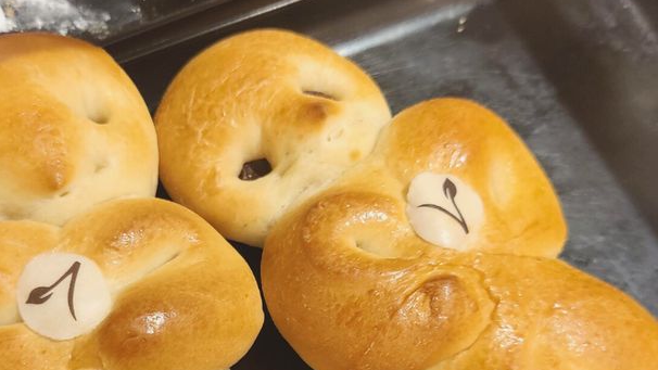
- How wide is the white candy decoration at (63, 295) from the gripper's point of view? Roughly is fine.
- Around 27 mm, I'd say.
